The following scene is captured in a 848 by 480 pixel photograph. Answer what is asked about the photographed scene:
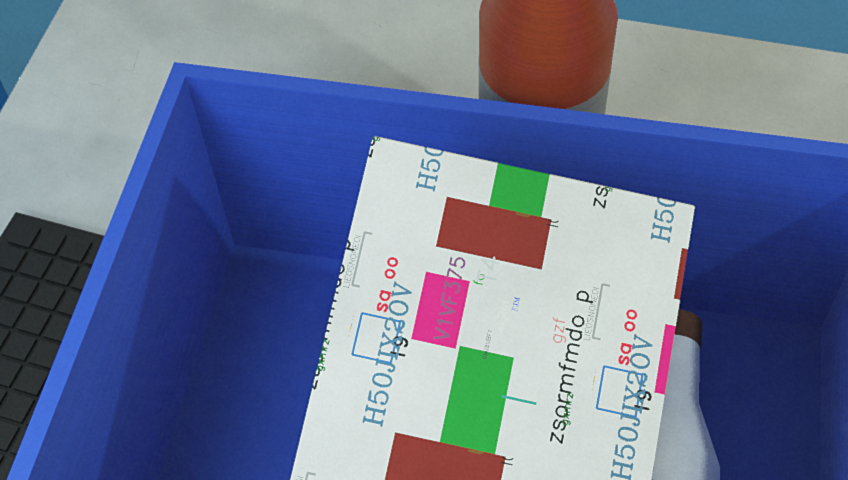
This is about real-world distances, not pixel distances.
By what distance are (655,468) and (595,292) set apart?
0.454 feet

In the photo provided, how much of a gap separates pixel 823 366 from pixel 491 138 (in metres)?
0.254

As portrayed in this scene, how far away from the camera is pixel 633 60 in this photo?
35.35 inches

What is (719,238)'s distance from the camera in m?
0.708

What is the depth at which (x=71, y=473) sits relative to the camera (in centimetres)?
59.4

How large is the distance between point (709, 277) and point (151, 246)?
13.04 inches

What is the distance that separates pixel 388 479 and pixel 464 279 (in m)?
0.097

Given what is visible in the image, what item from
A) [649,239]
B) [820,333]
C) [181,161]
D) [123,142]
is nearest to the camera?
[649,239]

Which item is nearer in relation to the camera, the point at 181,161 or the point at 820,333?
the point at 181,161

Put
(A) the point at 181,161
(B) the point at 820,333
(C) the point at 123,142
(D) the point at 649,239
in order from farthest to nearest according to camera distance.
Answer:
(C) the point at 123,142
(B) the point at 820,333
(A) the point at 181,161
(D) the point at 649,239

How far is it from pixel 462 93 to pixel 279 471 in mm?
313

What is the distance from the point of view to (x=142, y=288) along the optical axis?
0.655 m

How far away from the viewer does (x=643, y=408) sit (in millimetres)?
552

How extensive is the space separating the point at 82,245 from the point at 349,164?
0.672 feet

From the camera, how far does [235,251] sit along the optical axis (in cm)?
81.1

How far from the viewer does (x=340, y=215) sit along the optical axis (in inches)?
30.00

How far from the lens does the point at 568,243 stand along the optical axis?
57.2 cm

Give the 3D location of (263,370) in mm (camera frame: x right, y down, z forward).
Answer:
(-100, 81, 761)

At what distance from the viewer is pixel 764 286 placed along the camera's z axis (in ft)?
2.427

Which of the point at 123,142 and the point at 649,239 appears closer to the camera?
the point at 649,239

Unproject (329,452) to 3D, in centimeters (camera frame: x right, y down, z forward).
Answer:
(-4.2, 9.4, 54.1)

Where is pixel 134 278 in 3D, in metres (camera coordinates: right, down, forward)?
(-0.152, 0.020, 0.642)

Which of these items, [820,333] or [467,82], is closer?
[820,333]
